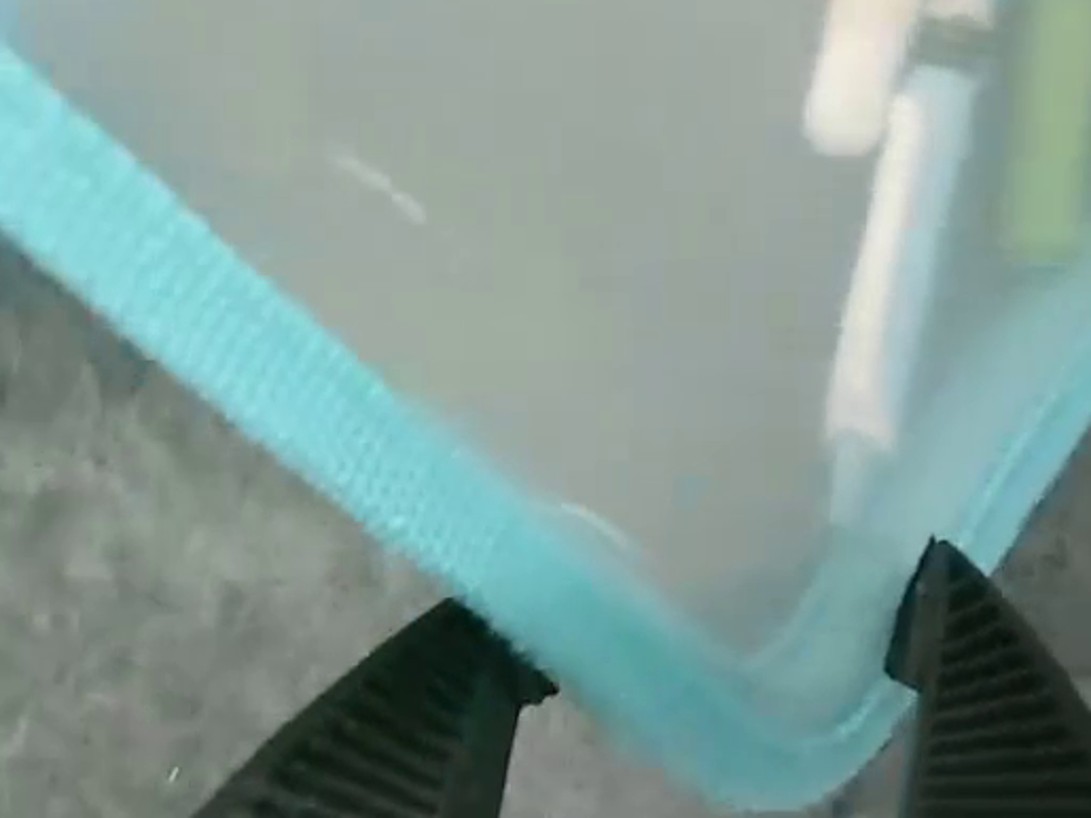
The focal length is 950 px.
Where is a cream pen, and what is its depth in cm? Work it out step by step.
Pixel: (905, 249)
Endpoints: (870, 209), (944, 226)
Apparent size = sqrt((944 - 870)^2 + (226 - 209)^2) = 76 px
Real size ≈ 1.2 cm
Distance = focal length * real size / apparent size = 950 * 1.2 / 76 = 15.0 cm
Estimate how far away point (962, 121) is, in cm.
15.9
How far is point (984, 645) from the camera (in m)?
0.106
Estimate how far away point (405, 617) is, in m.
0.169
